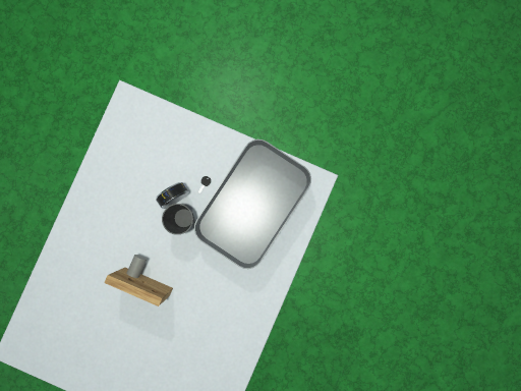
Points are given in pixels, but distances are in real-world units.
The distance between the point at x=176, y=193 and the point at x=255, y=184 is 0.219 meters.
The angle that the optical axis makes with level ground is 88°.
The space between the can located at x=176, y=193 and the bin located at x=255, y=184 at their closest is 0.063 meters.
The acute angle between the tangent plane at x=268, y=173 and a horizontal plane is 0°.
